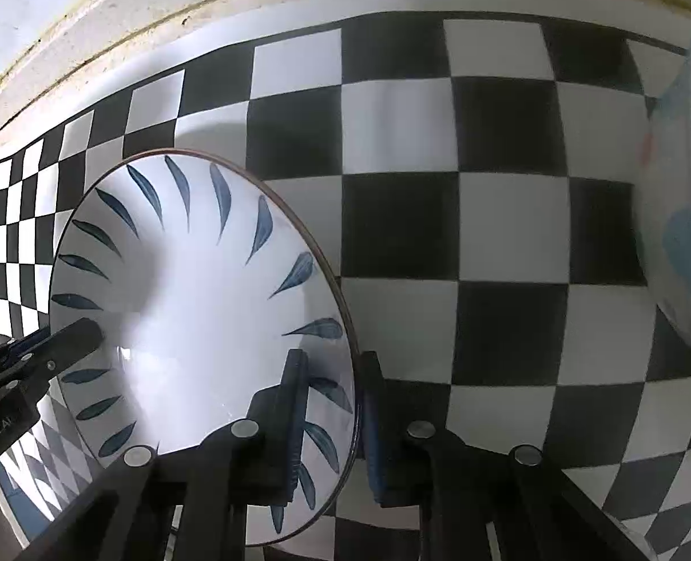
In the real scene, the spot at pixel x=440, y=346 and the spot at pixel x=538, y=82 are separated by 10.2 centimeters, point to point.
Of the spot at pixel x=91, y=39 and the spot at pixel x=538, y=82, the camera is farther from the spot at pixel x=91, y=39.
Relative to the camera, the spot at pixel x=155, y=440 is deeper than the spot at pixel x=584, y=274 by 5.4 centimeters.
From the camera's viewpoint, the farther of the spot at pixel x=440, y=346 and the spot at pixel x=418, y=483 is the spot at pixel x=440, y=346.
